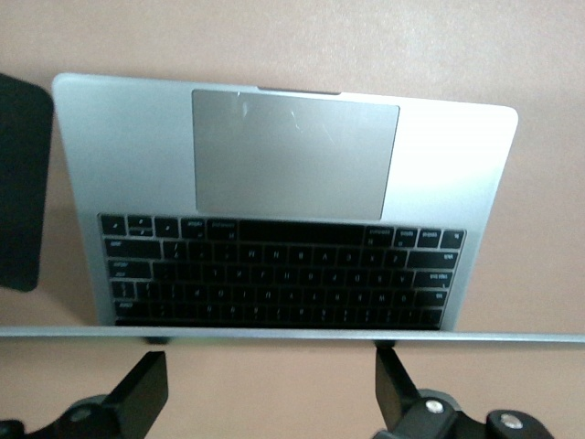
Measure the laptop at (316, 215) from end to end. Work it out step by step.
Physical size ≈ 30.3 cm
Endpoints: (75, 198), (484, 227)
Size in the image = sqrt((484 - 75)^2 + (227 - 198)^2) = 410 px
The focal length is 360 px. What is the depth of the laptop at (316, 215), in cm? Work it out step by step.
Depth = focal length * physical size / size in the image = 360 * 30.3 / 410 = 26.6 cm
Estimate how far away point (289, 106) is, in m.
0.23
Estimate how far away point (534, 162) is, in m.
0.26
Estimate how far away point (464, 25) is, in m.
0.22
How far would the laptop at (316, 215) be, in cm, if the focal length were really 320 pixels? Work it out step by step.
Depth = focal length * physical size / size in the image = 320 * 30.3 / 410 = 23.6 cm
